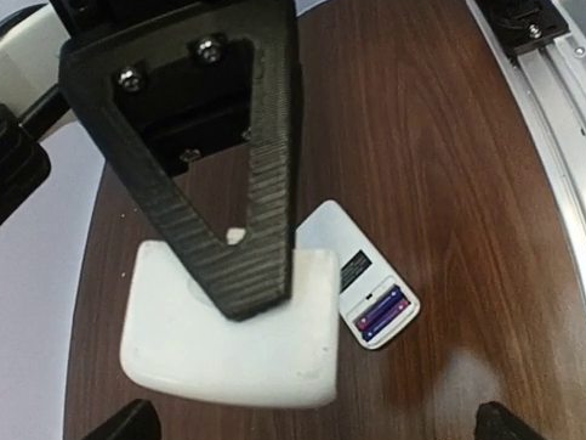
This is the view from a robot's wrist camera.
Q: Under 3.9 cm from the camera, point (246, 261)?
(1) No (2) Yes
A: 1
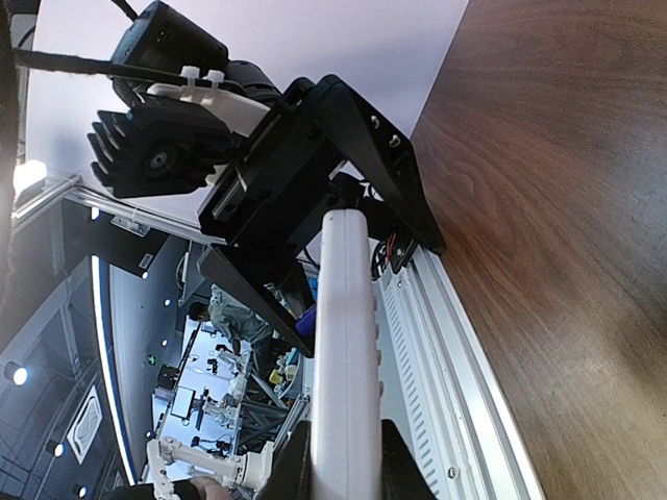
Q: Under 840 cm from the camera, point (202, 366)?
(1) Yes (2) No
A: 1
